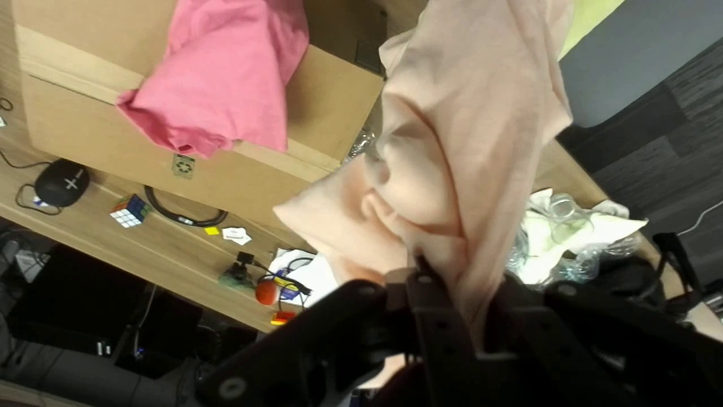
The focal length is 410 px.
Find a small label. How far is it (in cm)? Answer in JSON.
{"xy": [183, 165], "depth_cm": 67.7}
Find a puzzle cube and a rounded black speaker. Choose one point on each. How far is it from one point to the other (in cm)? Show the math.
Puzzle cube: at (130, 211), depth ~ 107.4 cm
Rounded black speaker: at (52, 183), depth ~ 97.2 cm
Difference across the image ~ 14.1 cm
Depth difference = 107.4 - 97.2 = 10.2 cm
Straight-line distance = sqrt(difference across the image**2 + depth difference**2) = sqrt(14.1**2 + 10.2**2) = 17.4 cm
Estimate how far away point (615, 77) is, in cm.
98.2
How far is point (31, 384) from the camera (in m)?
2.60
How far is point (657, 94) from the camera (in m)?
1.59
